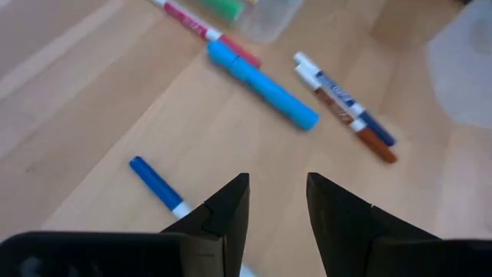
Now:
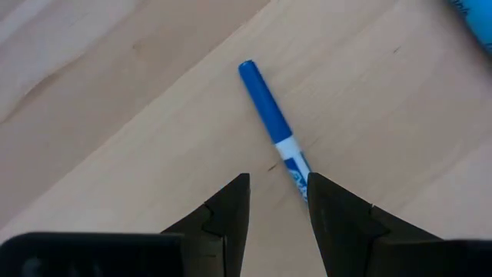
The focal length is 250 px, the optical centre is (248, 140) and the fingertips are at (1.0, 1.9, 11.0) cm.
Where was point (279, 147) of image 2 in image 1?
[175, 212]
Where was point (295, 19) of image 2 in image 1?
[164, 122]
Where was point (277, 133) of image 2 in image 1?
[171, 202]
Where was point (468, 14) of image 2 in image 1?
[264, 96]
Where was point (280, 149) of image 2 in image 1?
[176, 213]
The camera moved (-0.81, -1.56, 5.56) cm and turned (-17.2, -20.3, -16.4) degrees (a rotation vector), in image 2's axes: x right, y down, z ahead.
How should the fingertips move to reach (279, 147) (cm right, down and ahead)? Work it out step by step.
Match in image 1: (175, 212)
Lens distortion: small
Without the rotation = (175, 212) rotated by (17.2, 20.3, 16.4) degrees = (260, 124)
Parallax in y = 124 − 147 = -23 px
Pixels from centre = 124 − 140 = -16 px
Depth = (focal length × move down − pixels from centre × move ahead) / parallax = (250 × (-1.56) − (-16) × 5.56) / (-23) = (-390 − (-88.96)) / (-23) = -301.04 / (-23) = 13.1 cm
Right of the camera = (x − centre x) × depth / focal length = (279 − 248) × 13.1 / 250 = 1.6 cm
Down from the camera = (y − centre y) × depth / focal length = (147 − 140) × 13.1 / 250 = 0.4 cm
Offset = (right, down, depth) − fingertips = (1.6, 0.4, 13.1) − (1.0, 1.9, 11.0) = (0.6, -1.5, 2.1) cm
Is that point where the fingertips would close? no
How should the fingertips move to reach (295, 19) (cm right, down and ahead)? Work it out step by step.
Match in image 1: (164, 122)
Lens distortion: small
Without the rotation = (164, 122) rotated by (17.2, 20.3, 16.4) degrees = (272, 34)
Parallax in x = 272 − 295 = -23 px
Pixels from centre = 272 − 248 = 24 px
Depth = (focal length × move right − pixels from centre × move ahead) / parallax = (250 × (-0.81) − 24 × 5.56) / (-23) = (-202.5 − 133.44) / (-23) = -335.94 / (-23) = 14.6 cm
Right of the camera = (x − centre x) × depth / focal length = (295 − 248) × 14.6 / 250 = 2.7 cm
Down from the camera = (y − centre y) × depth / focal length = (19 − 140) × 14.6 / 250 = -7.1 cm
Offset = (right, down, depth) − fingertips = (2.7, -7.1, 14.6) − (1.0, 1.9, 11.0) = (1.7, -9.0, 3.6) cm
Is that point where the fingertips would close? no
